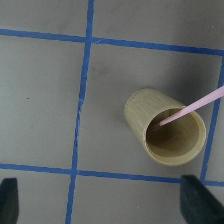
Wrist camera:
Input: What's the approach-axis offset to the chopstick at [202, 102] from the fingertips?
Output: The chopstick at [202, 102]: 5.5 inches.
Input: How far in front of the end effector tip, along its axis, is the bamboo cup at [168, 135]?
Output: Close to 10.6 inches.
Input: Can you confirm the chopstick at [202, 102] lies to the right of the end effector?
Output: yes
